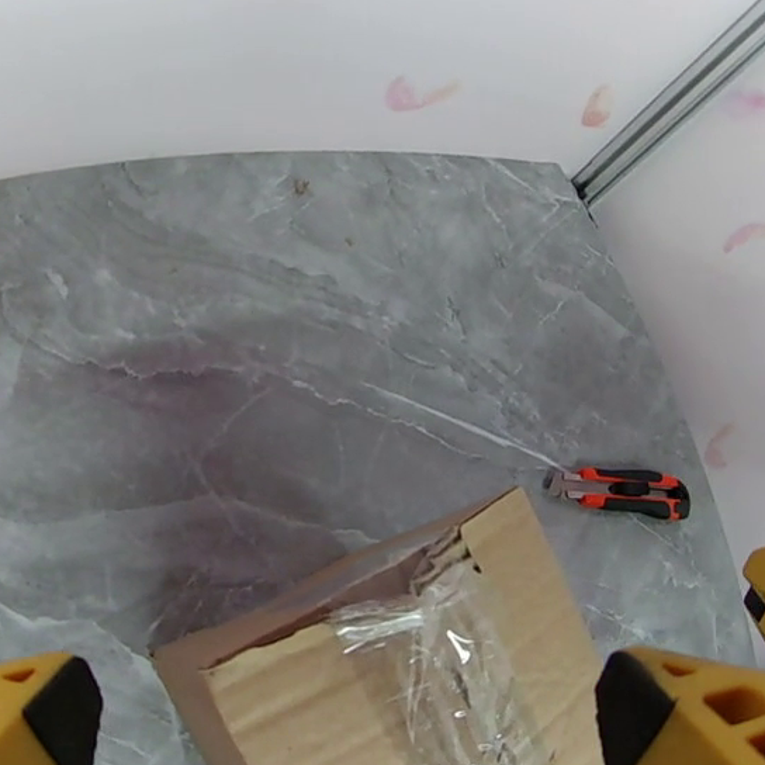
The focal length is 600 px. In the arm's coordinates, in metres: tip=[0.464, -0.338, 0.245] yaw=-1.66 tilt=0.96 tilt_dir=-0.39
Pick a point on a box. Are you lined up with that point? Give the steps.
Box: pixel (283, 715)
Going straight down, the gripper lands at: (261, 672)
Offset right in the picture ≈ 0.007 m
Offset up in the picture ≈ -0.012 m
Picture right, in the arm's axes = (cos(yaw), sin(yaw)) = (cos(-1.66), sin(-1.66)) = (-0.089, -0.996)
Picture up, in the arm's axes = (-sin(yaw), cos(yaw)) = (0.996, -0.089)
Move = offset right × picture right + offset up × picture up = 0.007 × (-0.089, -0.996) + (-0.012) × (0.996, -0.089) = (-0.013, -0.006) m
Goal = tip + move = (0.464, -0.338) + (-0.013, -0.006) = (0.451, -0.344) m
Distance to move = √((-0.013)² + (-0.006)²) = 0.014 m
Lined up (within 0.02 m)? 0.014 < 0.02, so yes
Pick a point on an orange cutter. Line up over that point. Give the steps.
Orange cutter: pixel (641, 491)
Going straight down, the gripper lands at: (261, 672)
Offset right in the picture ≈ 0.357 m
Offset up in the picture ≈ 0.122 m
Picture right, in the arm's axes = (cos(yaw), sin(yaw)) = (cos(-1.66), sin(-1.66)) = (-0.089, -0.996)
Picture up, in the arm's axes = (-sin(yaw), cos(yaw)) = (0.996, -0.089)
Move = offset right × picture right + offset up × picture up = 0.357 × (-0.089, -0.996) + 0.122 × (0.996, -0.089) = (0.090, -0.366) m
Goal = tip + move = (0.464, -0.338) + (0.090, -0.366) = (0.554, -0.704) m
Distance to move = √(0.090² + (-0.366)²) = 0.377 m
Lined up to begin with (within 0.02 m)? 0.377 ≥ 0.02, so no
